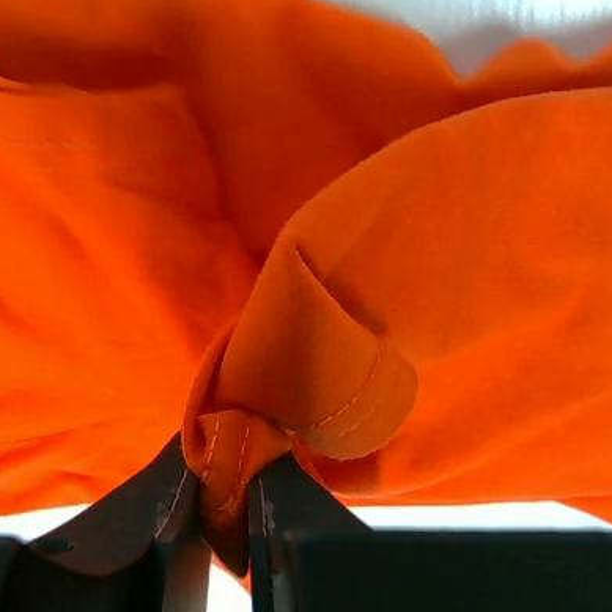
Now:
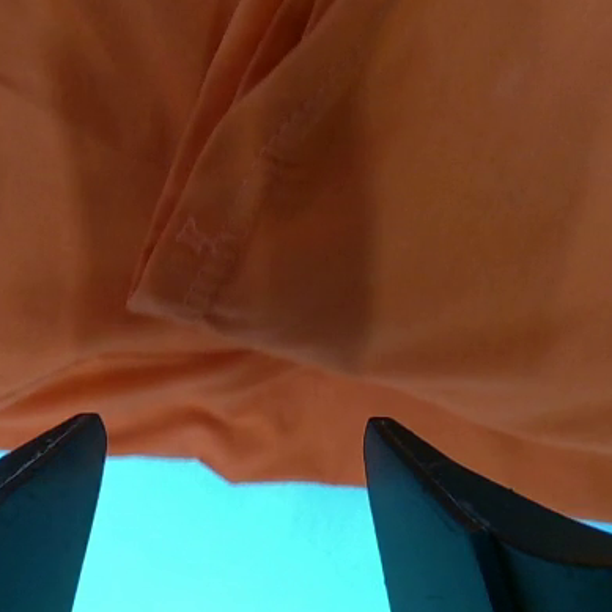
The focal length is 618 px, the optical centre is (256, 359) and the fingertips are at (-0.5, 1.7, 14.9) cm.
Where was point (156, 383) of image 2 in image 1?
[20, 460]
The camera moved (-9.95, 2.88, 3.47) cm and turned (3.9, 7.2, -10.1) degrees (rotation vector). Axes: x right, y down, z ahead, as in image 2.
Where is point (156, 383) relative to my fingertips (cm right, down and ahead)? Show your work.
In image 1: (20, 460)
Lens distortion: small
Corrected for the turn = (20, 460) rotated by (-3.9, -7.2, 10.1) degrees = (-96, 458)
Shift in x = -96 - 156 = -252 px
Pixels from centre = -96 - 256 = -352 px
Depth = (focal length × move right - pixels from centre × move ahead) / shift = (618 × (-9.95) - (-352) × 3.47) / (-252) = (-6149.1 - (-1221.44)) / (-252) = -4927.66 / (-252) = 19.6 cm
Right of the camera = (x - centre x) × depth / focal length = (156 - 256) × 19.6 / 618 = -3.2 cm
Down from the camera = (y - centre y) × depth / focal length = (383 - 359) × 19.6 / 618 = 0.8 cm
From the fingertips = (right, down, depth) - fingertips = (-3.2, 0.8, 19.6) - (-0.5, 1.7, 14.9) = (-2.7, -0.9, 4.7) cm
Between the fingers? no
